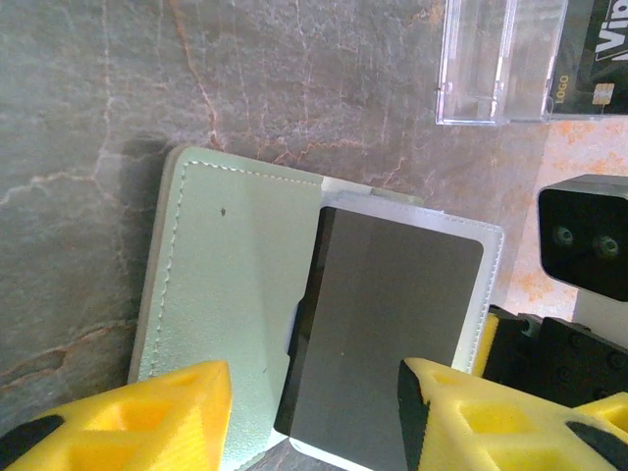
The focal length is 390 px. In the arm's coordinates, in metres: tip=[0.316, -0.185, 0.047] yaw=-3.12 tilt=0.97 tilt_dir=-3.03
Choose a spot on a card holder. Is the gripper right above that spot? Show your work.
Card holder: at (235, 254)
Where the gripper would land: (235, 341)
Gap right in the image ~ 0.004 m
Gap up in the image ~ 0.026 m
Image right, in the arm's axes = (cos(yaw), sin(yaw)) = (cos(-3.12), sin(-3.12)) = (-1.000, -0.022)
Image up, in the arm's axes = (-sin(yaw), cos(yaw)) = (0.022, -1.000)
Move = gap right * image right + gap up * image up = 0.004 * (-1.000, -0.022) + 0.026 * (0.022, -1.000) = (-0.003, -0.026) m
Target = tip + move = (0.316, -0.185) + (-0.003, -0.026) = (0.313, -0.211) m
Length of the move = sqrt((-0.003)**2 + (-0.026)**2) = 0.026 m
Lined up (within 0.02 m)? 0.026 >= 0.02, so no
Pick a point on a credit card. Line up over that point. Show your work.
Credit card: at (402, 293)
Where the gripper would land: (235, 341)
Gap right in the image ~ 0.045 m
Gap up in the image ~ 0.003 m
Image right, in the arm's axes = (cos(yaw), sin(yaw)) = (cos(-3.12), sin(-3.12)) = (-1.000, -0.022)
Image up, in the arm's axes = (-sin(yaw), cos(yaw)) = (0.022, -1.000)
Move = gap right * image right + gap up * image up = 0.045 * (-1.000, -0.022) + 0.003 * (0.022, -1.000) = (-0.045, -0.004) m
Target = tip + move = (0.316, -0.185) + (-0.045, -0.004) = (0.271, -0.189) m
Length of the move = sqrt((-0.045)**2 + (-0.004)**2) = 0.045 m
Lined up before moving (within 0.02 m)? 0.045 >= 0.02, so no
